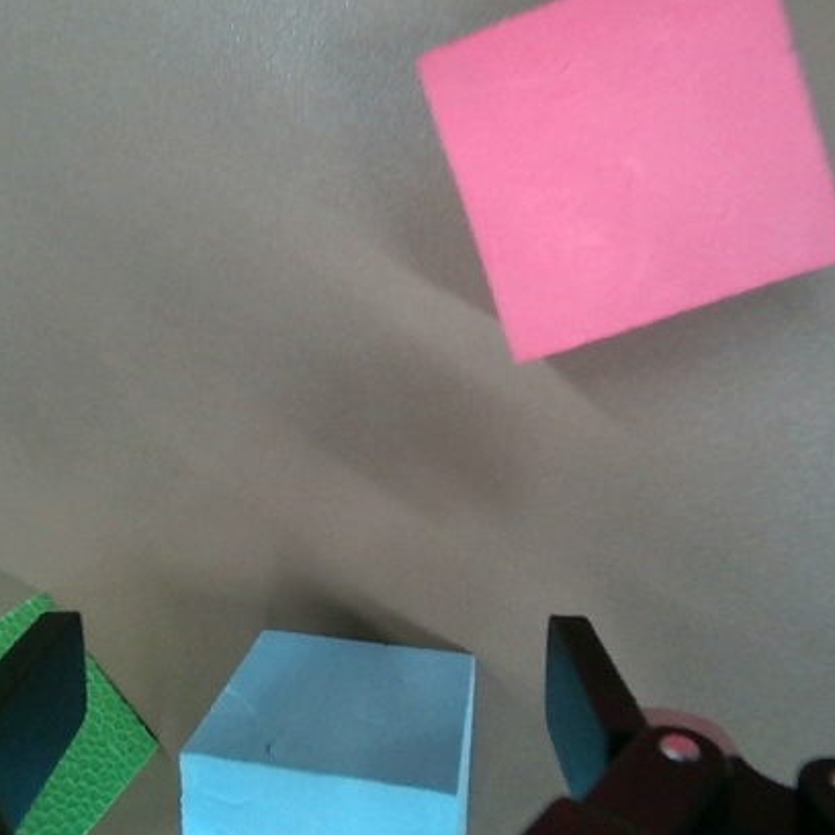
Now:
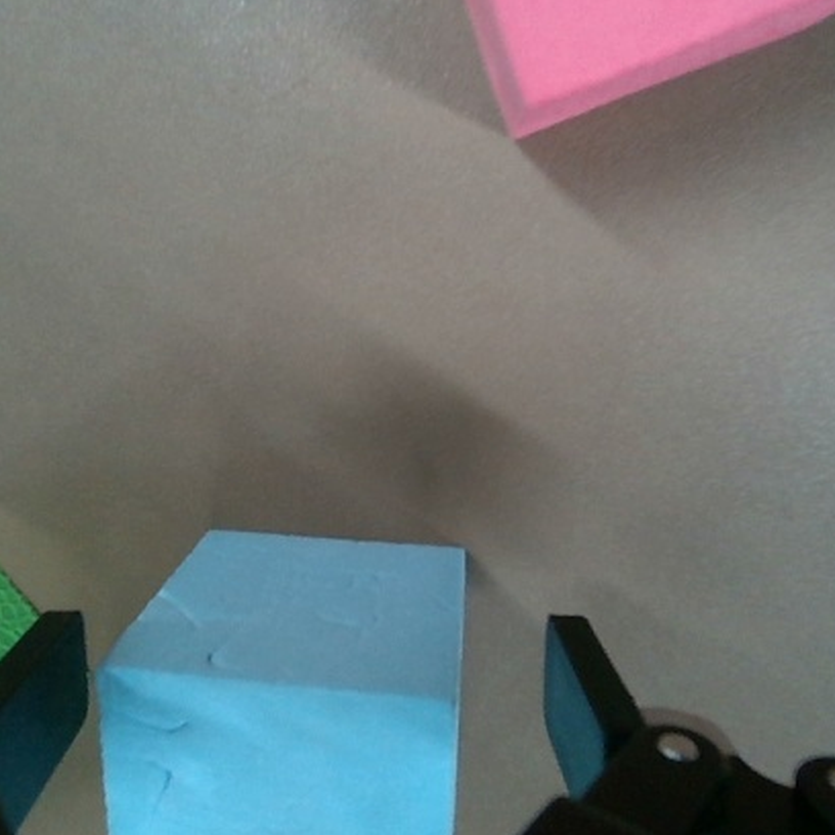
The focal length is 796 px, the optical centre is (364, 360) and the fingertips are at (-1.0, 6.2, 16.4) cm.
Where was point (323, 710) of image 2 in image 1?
[357, 797]
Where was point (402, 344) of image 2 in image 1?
[426, 486]
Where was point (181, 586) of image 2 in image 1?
[242, 682]
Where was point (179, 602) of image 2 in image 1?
[242, 697]
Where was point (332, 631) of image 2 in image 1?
[364, 728]
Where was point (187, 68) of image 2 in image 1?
[258, 261]
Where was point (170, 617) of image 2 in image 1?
[236, 710]
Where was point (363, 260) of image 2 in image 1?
[395, 419]
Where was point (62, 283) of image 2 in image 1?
[150, 423]
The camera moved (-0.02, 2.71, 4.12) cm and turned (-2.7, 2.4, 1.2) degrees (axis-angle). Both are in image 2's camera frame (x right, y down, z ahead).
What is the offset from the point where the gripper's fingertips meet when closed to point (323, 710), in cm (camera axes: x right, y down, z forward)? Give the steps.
Same point in image 1: (357, 797)
Lens distortion: too large to triangulate
Estimated depth ≈ 12.9 cm
Right of the camera = (x − centre x) × depth / focal length = (323 − 364) × 12.9 / 796 = -0.7 cm
Down from the camera = (y − centre y) × depth / focal length = (710 − 360) × 12.9 / 796 = 5.7 cm
From the fingertips = (right, down, depth) − fingertips = (-0.7, 5.7, 12.9) − (-1.0, 6.2, 16.4) = (0.3, -0.5, -3.5) cm
Between the fingers? maybe
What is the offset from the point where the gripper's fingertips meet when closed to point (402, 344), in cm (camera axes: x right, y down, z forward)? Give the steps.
Same point in image 1: (426, 486)
Lens distortion: small
With the camera's turn undone = (426, 486) rotated by (2.7, -2.4, -1.2) degrees = (394, 447)
Shift in y = 447 − 344 = 103 px
Pixels from centre = 447 − 360 = 87 px
Depth = (focal length × move down − pixels from centre × move ahead) / shift = (796 × 2.71 − 87 × 4.12) / 103 = (2157.16 − 358.44) / 103 = 1798.72 / 103 = 17.5 cm
Right of the camera = (x − centre x) × depth / focal length = (402 − 364) × 17.5 / 796 = 0.8 cm
Down from the camera = (y − centre y) × depth / focal length = (344 − 360) × 17.5 / 796 = -0.4 cm
From the fingertips = (right, down, depth) − fingertips = (0.8, -0.4, 17.5) − (-1.0, 6.2, 16.4) = (1.8, -6.6, 1.1) cm
Between the fingers? no
